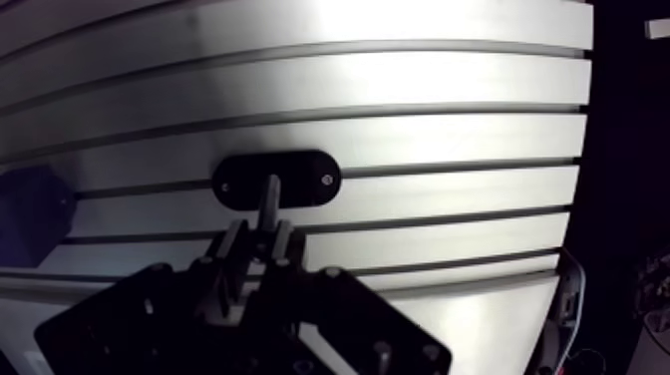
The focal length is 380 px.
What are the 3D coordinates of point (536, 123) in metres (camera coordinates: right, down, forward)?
(0.176, -0.064, 0.289)

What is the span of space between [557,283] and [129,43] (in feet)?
1.529

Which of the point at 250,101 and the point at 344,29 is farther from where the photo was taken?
the point at 250,101

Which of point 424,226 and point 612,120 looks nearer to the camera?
point 424,226

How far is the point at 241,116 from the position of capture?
29.1 cm

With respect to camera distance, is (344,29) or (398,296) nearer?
(344,29)

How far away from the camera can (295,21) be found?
254mm

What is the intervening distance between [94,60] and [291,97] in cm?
17.3

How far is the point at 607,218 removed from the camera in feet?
4.722

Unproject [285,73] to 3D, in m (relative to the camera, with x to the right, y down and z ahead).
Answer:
(-0.034, -0.092, 0.271)

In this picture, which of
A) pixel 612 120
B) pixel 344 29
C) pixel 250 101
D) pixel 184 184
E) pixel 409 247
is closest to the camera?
pixel 344 29

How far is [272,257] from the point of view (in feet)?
0.466

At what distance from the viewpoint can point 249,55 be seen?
0.887ft

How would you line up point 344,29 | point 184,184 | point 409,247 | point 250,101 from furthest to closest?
point 409,247 > point 184,184 > point 250,101 > point 344,29

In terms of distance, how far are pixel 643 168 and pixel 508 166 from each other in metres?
1.648

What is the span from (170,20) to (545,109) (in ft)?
1.036

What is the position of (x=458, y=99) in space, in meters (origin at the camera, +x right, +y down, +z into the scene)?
(0.099, -0.077, 0.280)

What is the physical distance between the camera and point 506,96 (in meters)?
0.278

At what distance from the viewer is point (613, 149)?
129.1 centimetres

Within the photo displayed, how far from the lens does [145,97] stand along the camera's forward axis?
275mm

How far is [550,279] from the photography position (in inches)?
13.76

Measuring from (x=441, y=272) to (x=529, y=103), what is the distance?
17.9 cm

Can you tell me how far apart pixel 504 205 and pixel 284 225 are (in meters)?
0.237
